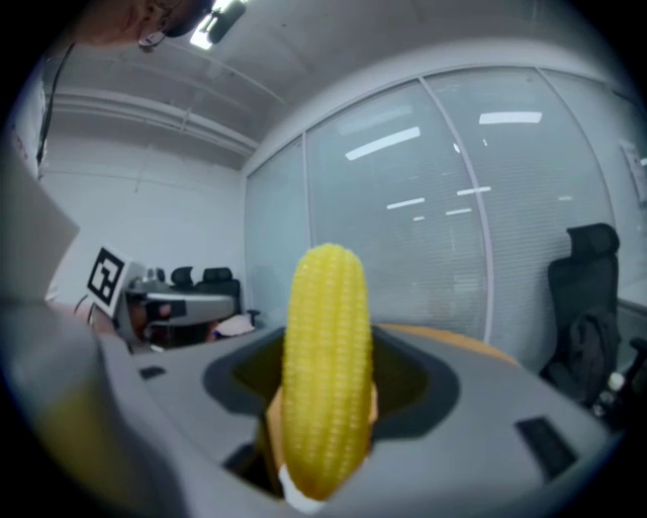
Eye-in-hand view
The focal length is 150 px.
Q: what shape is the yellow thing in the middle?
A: it's a long, upright cylinder shape with a rounded top.
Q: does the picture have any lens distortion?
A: yes, it has a strong fisheye look with curved lines and dark corners.
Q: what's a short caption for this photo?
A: gripper view in an office
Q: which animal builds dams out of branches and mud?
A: the beaver
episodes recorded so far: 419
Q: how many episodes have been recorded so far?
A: 419 episodes have been recorded so far.
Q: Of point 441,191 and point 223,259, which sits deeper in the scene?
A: Point 223,259.
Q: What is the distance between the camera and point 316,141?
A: About 1.14 metres.
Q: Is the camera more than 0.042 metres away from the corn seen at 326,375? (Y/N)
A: Y.
